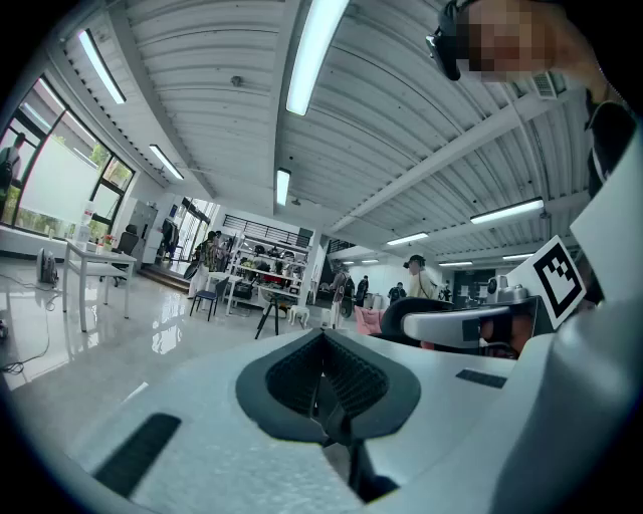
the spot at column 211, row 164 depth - 248 cm.
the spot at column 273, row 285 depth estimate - 395 cm.
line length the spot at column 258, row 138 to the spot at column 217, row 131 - 70 cm.
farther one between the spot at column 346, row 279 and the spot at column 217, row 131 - The spot at column 346, row 279.
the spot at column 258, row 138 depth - 180 cm.
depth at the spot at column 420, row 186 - 207 cm.
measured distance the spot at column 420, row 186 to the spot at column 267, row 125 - 243 cm.
